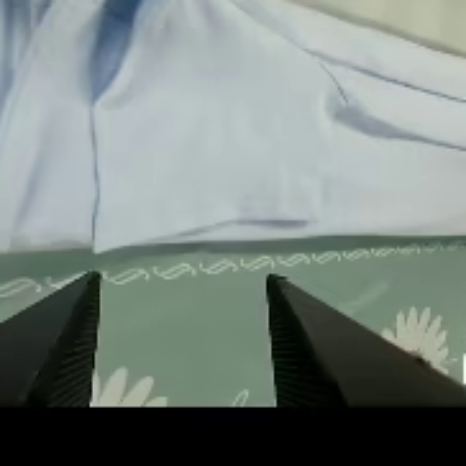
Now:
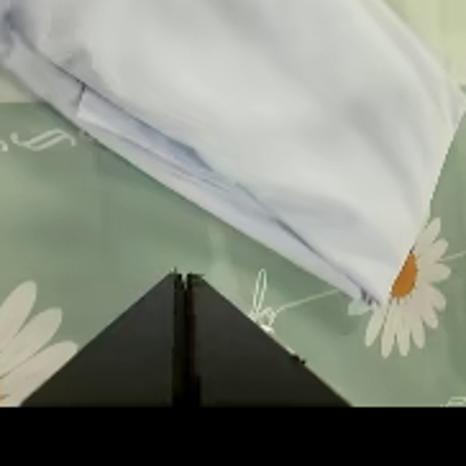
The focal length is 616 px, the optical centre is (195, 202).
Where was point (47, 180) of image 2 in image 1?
[175, 304]
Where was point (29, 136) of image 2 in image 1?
[168, 271]
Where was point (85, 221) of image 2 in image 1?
[196, 335]
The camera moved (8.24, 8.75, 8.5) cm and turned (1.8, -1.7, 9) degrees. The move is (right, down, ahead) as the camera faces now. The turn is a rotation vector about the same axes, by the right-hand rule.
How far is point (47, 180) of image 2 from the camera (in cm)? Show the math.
Match in image 1: (175, 304)
Lens distortion: small
Without the rotation = (175, 304) rotated by (-1.8, 1.7, -9) degrees = (211, 324)
Parallax in x = 211 - 47 = 164 px
Pixels from centre = 211 - 195 = 16 px
Depth = (focal length · move right - pixels from centre · move ahead) / parallax = (616 · 8.24 - 16 · 8.5) / 164 = (5075.84 - 136) / 164 = 4939.84 / 164 = 30.1 cm
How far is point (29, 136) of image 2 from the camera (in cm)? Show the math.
Match in image 1: (168, 271)
Lens distortion: small
Without the rotation = (168, 271) rotated by (-1.8, 1.7, -9) degrees = (199, 293)
Parallax in x = 199 - 29 = 170 px
Pixels from centre = 199 - 195 = 4 px
Depth = (focal length · move right - pixels from centre · move ahead) / parallax = (616 · 8.24 - 4 · 8.5) / 170 = (5075.84 - 34) / 170 = 5041.84 / 170 = 29.7 cm
